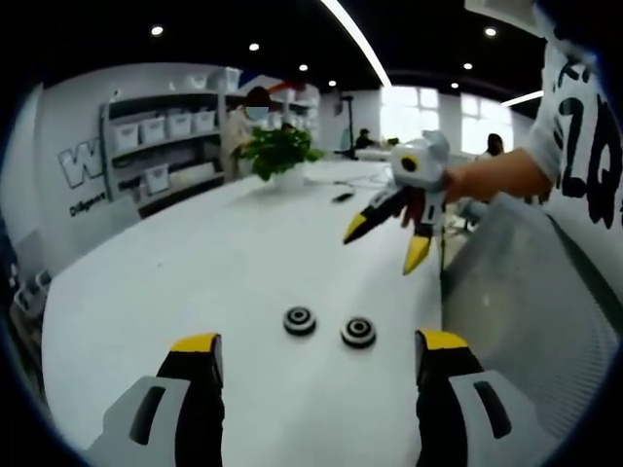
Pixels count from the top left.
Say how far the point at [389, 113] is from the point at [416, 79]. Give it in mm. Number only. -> 1226
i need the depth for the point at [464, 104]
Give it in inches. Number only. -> 123.5
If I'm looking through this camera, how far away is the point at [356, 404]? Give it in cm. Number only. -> 15.9
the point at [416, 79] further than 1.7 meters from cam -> yes
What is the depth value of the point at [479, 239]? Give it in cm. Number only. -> 26.5
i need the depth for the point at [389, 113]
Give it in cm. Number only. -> 405.5
